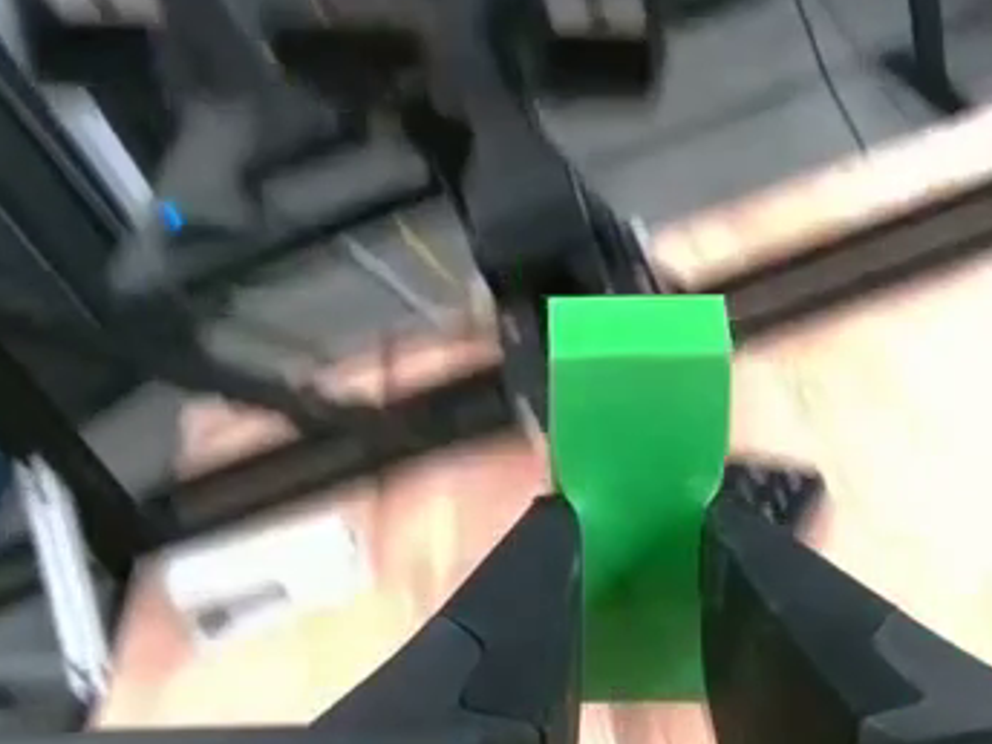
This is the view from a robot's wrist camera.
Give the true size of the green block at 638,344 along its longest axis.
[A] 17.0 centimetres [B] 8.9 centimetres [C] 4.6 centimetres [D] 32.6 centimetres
[C]
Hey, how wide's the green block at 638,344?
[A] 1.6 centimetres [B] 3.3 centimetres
[A]
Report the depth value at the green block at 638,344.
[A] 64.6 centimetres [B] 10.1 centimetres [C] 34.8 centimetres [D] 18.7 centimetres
[B]
